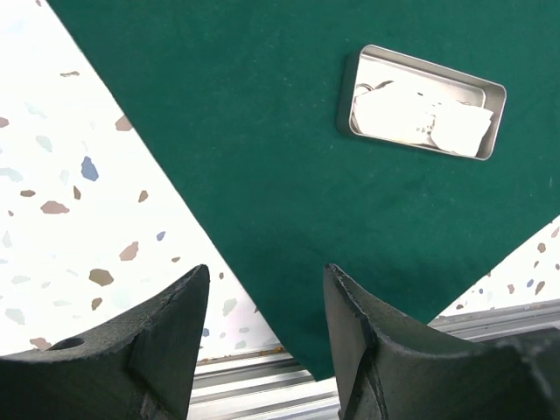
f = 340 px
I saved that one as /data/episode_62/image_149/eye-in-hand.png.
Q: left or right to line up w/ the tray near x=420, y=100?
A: right
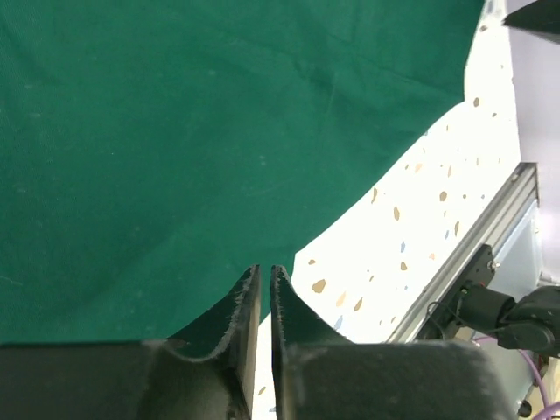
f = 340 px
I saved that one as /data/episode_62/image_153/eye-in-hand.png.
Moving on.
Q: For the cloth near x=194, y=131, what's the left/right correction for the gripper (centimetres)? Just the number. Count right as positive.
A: -5.2
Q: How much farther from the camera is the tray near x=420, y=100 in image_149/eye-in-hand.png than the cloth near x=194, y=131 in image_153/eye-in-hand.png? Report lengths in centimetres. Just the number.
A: 15.2
